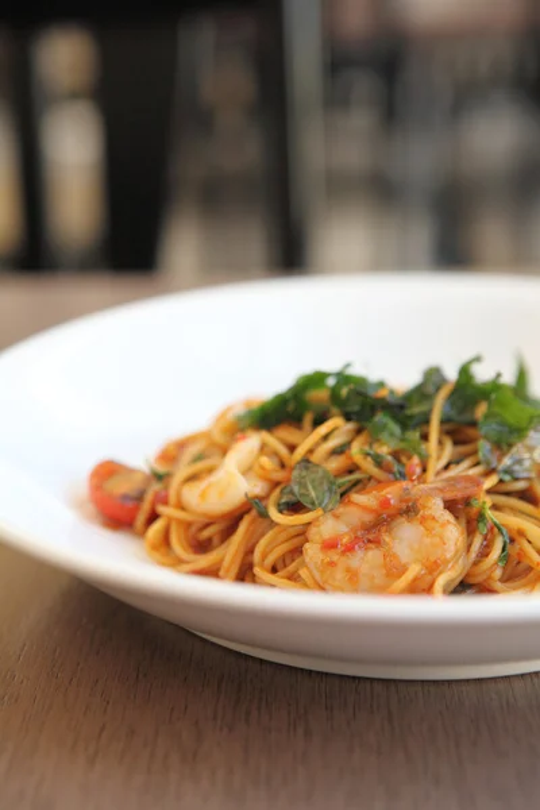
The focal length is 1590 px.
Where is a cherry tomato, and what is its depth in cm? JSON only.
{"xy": [119, 490], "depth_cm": 56.8}
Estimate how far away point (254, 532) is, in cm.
55.0
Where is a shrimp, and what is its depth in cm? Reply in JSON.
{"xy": [390, 537], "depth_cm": 49.7}
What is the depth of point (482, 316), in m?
0.72
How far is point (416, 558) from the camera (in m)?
0.49
